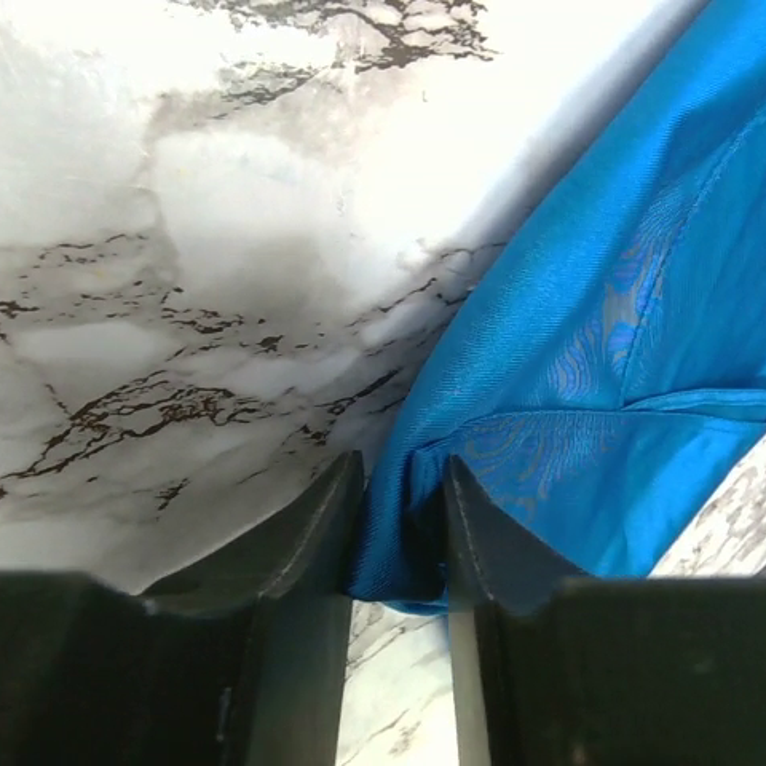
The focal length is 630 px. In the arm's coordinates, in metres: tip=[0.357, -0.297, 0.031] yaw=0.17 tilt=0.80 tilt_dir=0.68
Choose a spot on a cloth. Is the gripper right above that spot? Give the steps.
Cloth: pixel (608, 371)
Going straight down, the gripper lands at: (400, 469)
Error right in the picture: about 0.097 m
Error up in the picture: about -0.010 m, after correcting for the viewing angle (in raw pixels, the point is above the landing spot)
Picture right, in the arm's axes = (cos(yaw), sin(yaw)) = (cos(0.17), sin(0.17)) = (0.986, 0.169)
Picture up, in the arm's axes = (-sin(yaw), cos(yaw)) = (-0.169, 0.986)
Move = error right * picture right + error up * picture up = 0.097 * (0.986, 0.169) + (-0.010) * (-0.169, 0.986) = (0.097, 0.007) m
Goal = tip + move = (0.357, -0.297) + (0.097, 0.007) = (0.454, -0.290) m
Length of the move = sqrt(0.097^2 + 0.007^2) = 0.097 m
Lined up (within 0.02 m)? 0.097 >= 0.02, so no
